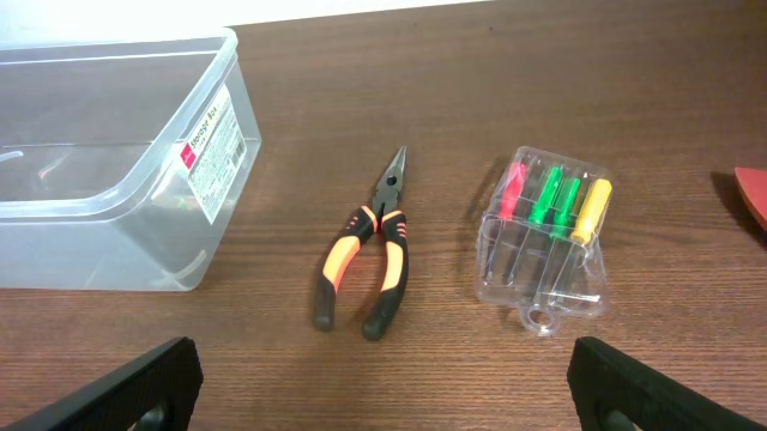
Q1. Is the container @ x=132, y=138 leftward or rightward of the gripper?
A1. left

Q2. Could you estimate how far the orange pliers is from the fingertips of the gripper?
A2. 18.4cm

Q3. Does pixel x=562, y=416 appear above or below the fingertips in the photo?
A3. below

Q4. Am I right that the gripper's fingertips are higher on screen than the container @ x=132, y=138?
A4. no

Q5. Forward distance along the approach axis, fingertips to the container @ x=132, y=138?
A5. 30.6cm

